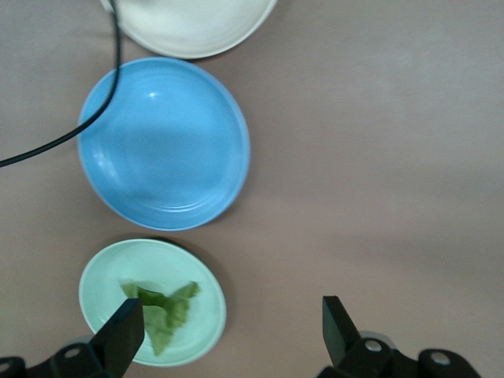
If the robot picked up the mint green plate at (161, 267) and carried it over to the blue plate at (165, 155), would it move up or down in the image? Answer in JSON.
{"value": "up"}
To place the mint green plate at (161, 267) at the horizontal centre of the image, should we move it left or right? Answer in JSON.
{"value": "right"}
Considering the gripper fingers open to 3 inches, is the blue plate at (165, 155) too wide to fit between them? Answer in JSON.
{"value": true}
Right or left: which way would the blue plate at (165, 155) need to move to be horizontally centred in the frame? Answer in JSON.
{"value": "right"}
